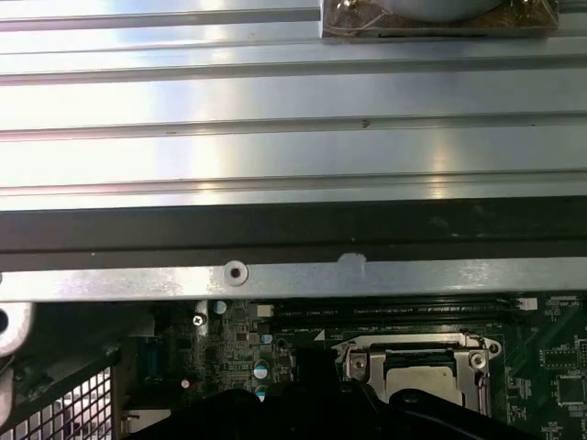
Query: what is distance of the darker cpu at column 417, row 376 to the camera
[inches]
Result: 8.1 in.
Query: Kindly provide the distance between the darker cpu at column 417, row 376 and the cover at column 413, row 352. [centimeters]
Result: 1.3 cm.
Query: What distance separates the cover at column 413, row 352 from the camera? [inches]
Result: 8.4 in.
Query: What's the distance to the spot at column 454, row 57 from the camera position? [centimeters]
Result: 25.0 cm.
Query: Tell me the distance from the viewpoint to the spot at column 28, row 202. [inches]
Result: 9.7 in.
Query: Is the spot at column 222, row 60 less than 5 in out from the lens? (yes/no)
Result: No.
